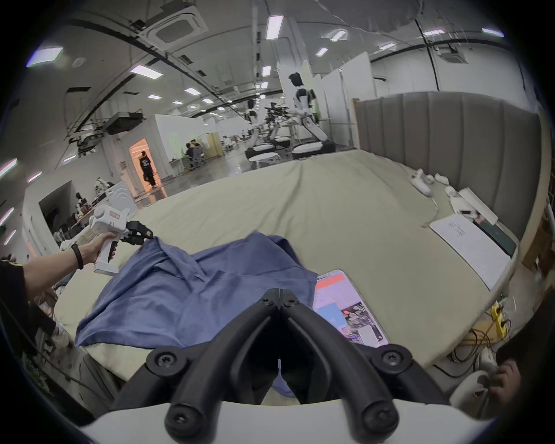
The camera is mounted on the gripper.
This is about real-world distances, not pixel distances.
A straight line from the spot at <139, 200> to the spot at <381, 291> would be 278 inches long.
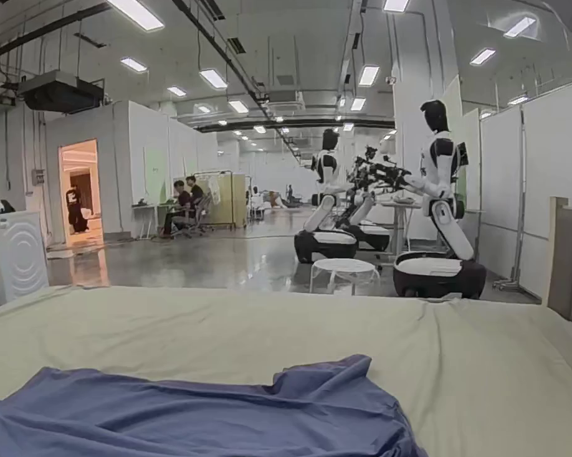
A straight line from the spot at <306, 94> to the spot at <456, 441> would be 360 inches long.
